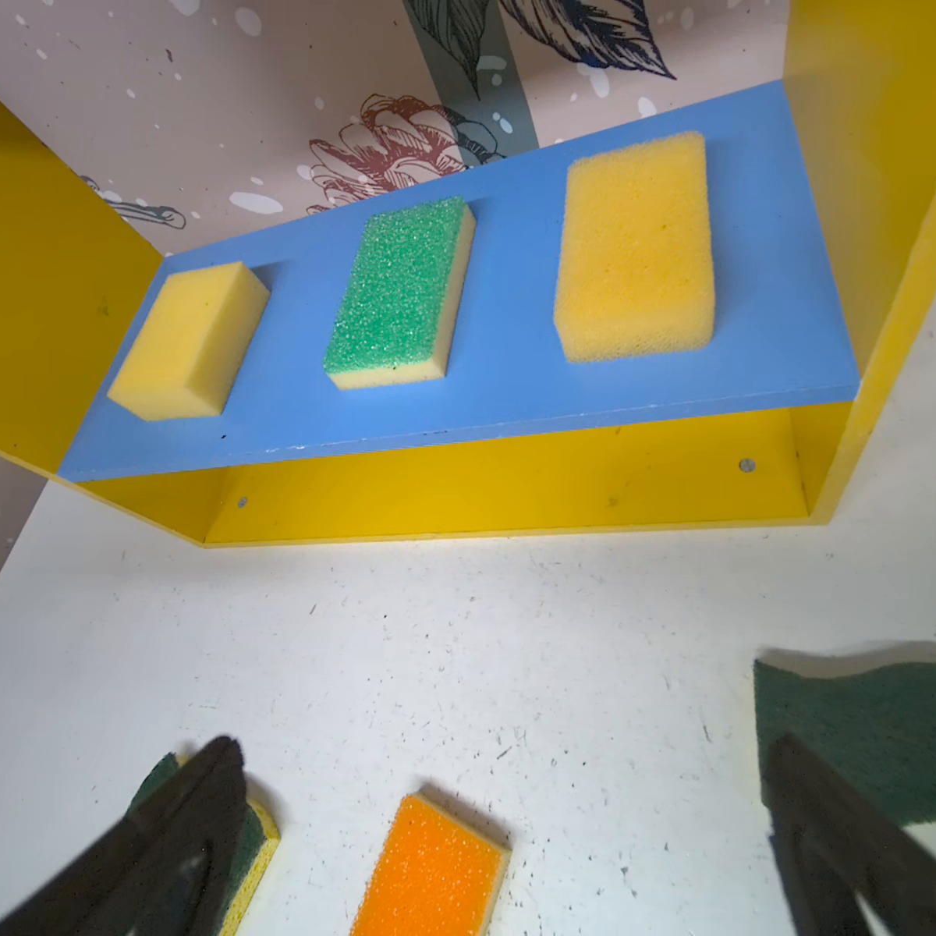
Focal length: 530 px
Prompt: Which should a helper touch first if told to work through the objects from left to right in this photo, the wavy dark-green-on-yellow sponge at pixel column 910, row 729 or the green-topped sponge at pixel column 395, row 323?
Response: The green-topped sponge

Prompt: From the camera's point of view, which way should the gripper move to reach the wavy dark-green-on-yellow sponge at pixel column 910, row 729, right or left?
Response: Right

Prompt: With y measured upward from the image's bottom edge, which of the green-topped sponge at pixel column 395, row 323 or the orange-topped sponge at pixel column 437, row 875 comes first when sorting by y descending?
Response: The green-topped sponge

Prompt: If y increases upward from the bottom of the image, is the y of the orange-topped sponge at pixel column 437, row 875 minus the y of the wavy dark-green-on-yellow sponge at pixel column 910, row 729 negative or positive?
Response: Negative

